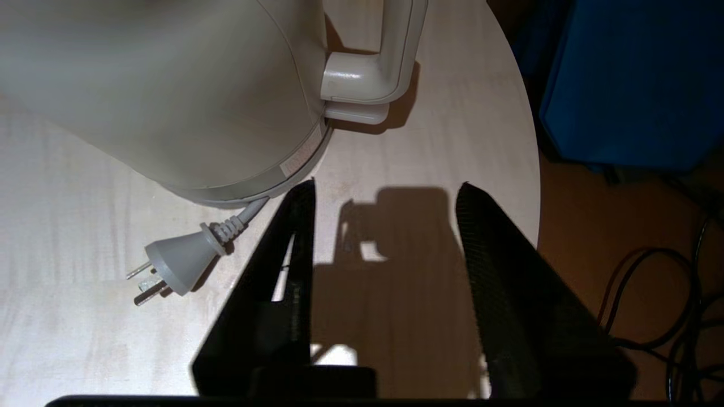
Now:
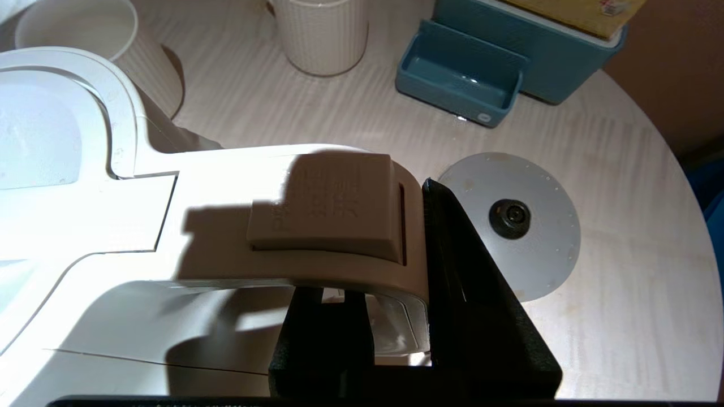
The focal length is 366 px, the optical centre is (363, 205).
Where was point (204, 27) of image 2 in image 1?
out of view
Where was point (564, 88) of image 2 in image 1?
out of view
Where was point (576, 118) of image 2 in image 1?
out of view
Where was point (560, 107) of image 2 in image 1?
out of view
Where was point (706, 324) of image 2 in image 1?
[513, 148]
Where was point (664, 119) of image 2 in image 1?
out of view
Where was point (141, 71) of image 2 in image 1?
out of view
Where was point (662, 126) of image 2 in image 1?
out of view
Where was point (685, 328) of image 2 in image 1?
[488, 162]
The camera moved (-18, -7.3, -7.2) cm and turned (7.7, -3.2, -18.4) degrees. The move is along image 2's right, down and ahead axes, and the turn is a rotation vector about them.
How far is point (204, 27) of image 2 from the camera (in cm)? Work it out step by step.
Match in image 1: out of view, so can't triangulate
Depth by eye ≈ 41.6 cm
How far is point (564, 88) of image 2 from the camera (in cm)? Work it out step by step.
Match in image 1: out of view, so can't triangulate
Depth by eye ≈ 36.8 cm
